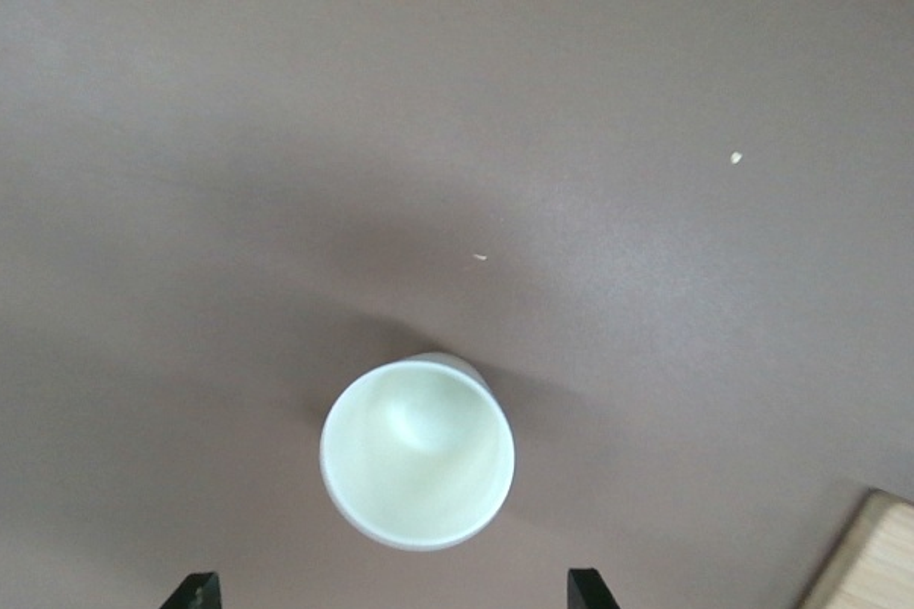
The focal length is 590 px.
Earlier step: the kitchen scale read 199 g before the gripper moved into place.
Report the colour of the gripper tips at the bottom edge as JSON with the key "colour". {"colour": "black"}
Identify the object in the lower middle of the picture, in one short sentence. It is an empty cup seen from above.
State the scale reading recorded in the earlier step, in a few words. 199 g
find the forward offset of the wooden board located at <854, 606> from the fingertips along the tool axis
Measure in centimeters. 12 centimeters
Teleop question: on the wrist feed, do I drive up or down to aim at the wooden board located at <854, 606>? Down
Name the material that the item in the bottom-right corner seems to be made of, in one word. Wood
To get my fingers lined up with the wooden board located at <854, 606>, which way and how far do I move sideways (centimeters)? Right by 22 centimeters
